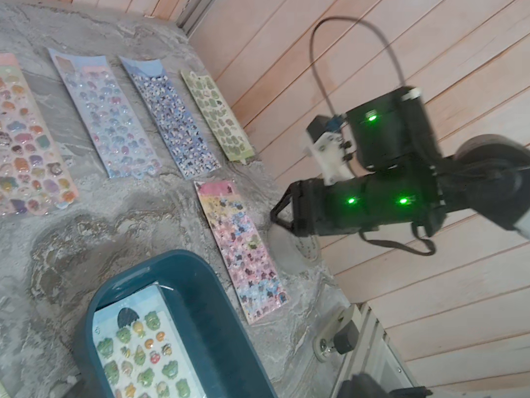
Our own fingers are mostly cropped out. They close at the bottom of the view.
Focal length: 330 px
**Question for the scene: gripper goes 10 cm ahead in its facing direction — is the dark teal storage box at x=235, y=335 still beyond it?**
yes

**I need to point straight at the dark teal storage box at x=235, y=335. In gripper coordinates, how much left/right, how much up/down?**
14 mm to the right, 207 mm down

